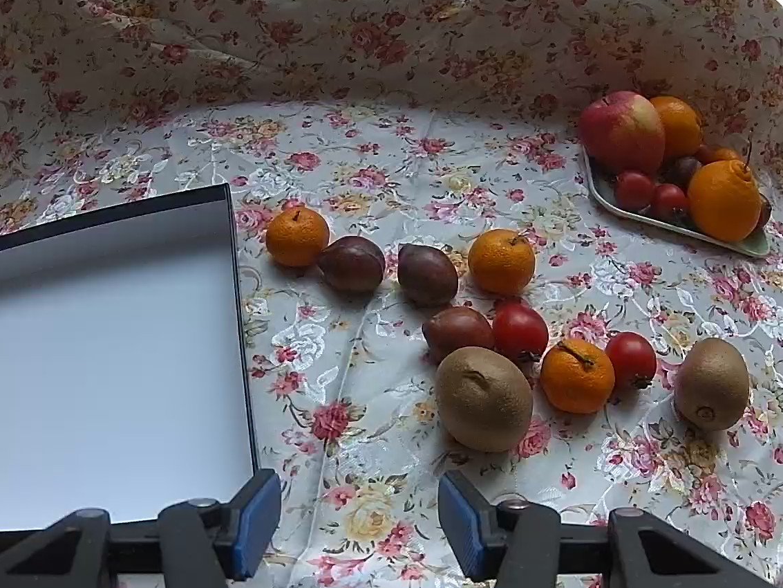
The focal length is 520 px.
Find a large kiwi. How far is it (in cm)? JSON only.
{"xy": [484, 398], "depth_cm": 23.4}
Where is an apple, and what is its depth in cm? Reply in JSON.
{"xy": [618, 126], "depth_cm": 35.0}
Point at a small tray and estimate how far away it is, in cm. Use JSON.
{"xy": [757, 245], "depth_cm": 36.2}
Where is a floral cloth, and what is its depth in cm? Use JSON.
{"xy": [0, 67], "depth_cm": 35.3}
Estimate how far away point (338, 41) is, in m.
0.423
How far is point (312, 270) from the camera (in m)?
0.335
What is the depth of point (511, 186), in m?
0.388
